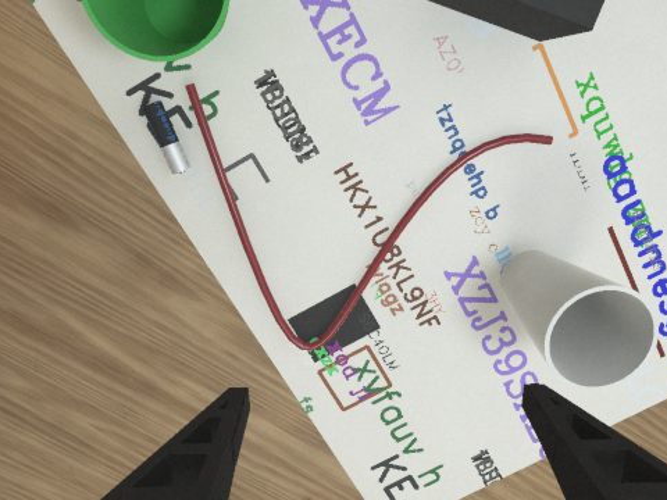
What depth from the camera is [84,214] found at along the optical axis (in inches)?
15.77

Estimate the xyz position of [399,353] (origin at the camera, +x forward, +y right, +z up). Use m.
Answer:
(0.446, 0.055, -0.086)

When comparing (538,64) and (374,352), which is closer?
(538,64)

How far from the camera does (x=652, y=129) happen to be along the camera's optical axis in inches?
15.86

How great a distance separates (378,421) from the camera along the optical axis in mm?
463

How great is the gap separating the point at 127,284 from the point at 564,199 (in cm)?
34.5

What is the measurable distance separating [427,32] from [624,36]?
14.2 cm

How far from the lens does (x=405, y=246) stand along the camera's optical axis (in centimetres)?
41.9

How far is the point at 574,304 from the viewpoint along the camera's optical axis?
40.7 cm

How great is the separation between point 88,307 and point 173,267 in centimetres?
7.6

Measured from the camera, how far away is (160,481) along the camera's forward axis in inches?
4.14

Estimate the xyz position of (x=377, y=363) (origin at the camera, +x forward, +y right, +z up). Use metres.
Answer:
(0.447, 0.036, -0.094)

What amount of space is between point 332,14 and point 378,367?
0.27 meters

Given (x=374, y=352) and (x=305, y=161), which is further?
(x=374, y=352)

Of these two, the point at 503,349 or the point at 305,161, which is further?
the point at 503,349

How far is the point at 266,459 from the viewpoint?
18.48 inches

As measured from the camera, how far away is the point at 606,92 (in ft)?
1.29
